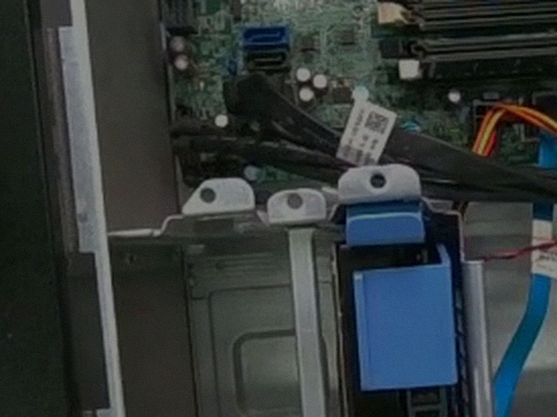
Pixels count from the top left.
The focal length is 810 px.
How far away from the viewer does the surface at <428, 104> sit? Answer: 31.0 centimetres
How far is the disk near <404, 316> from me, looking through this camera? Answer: 17.2 centimetres
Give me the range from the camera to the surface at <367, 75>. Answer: 31.6 centimetres
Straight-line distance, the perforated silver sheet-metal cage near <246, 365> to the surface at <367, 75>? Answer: 12.6 centimetres
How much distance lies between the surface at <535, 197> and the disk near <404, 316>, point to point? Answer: 10.5 centimetres
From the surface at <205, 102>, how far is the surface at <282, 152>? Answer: 6.6 centimetres
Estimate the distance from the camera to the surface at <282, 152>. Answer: 26.8 centimetres
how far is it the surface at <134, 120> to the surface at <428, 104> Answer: 11.0 centimetres
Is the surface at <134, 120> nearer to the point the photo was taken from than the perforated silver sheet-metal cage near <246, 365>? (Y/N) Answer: Y
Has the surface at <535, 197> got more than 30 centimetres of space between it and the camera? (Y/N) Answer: N
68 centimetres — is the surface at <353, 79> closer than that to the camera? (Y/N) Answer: Y
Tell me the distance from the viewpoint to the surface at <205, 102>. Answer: 32.3 centimetres
